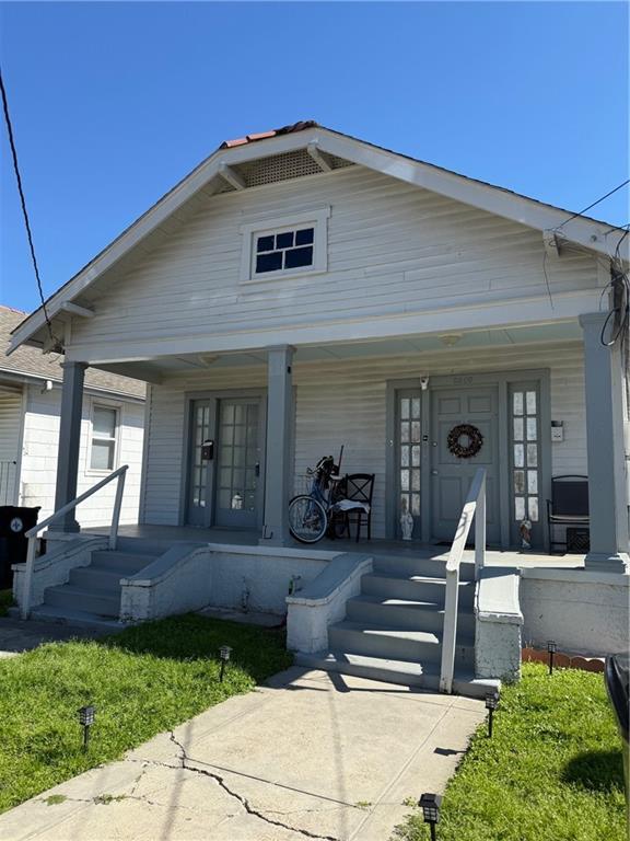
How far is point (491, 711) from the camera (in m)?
3.490
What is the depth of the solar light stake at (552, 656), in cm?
474.6
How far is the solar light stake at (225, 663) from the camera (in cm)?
448.0
